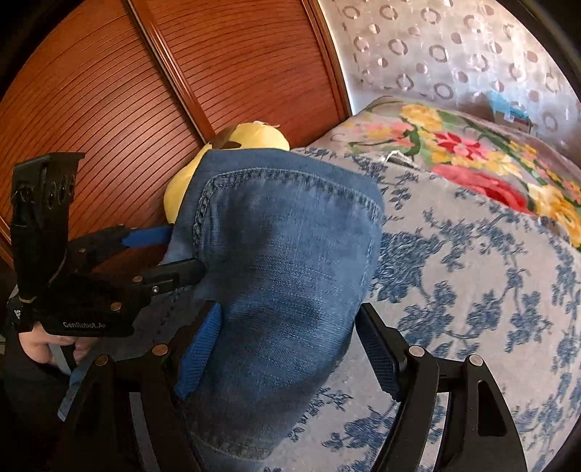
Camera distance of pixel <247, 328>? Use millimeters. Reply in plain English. The photo places pixel <247, 328> at a depth of 100 millimeters.
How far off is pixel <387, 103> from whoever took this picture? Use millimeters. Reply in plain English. Pixel <387, 103> lies at roughly 838 millimeters from the camera.
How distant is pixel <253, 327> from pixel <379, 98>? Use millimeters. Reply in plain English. The distance from pixel <379, 98> to pixel <253, 327> is 1291 millimeters.
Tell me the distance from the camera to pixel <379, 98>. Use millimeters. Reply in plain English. From the lens, pixel <379, 98> is about 940 millimeters away.
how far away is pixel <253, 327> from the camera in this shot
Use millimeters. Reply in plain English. The camera depth at pixel <253, 327> is 99 millimeters.
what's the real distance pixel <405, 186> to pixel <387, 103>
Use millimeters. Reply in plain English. The real-world distance between pixel <405, 186> and pixel <387, 103> is approximately 1010 millimeters.
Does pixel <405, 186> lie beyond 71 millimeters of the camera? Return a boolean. True
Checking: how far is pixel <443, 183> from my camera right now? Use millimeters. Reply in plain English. Measured from the camera, pixel <443, 183> is 148 millimeters away.
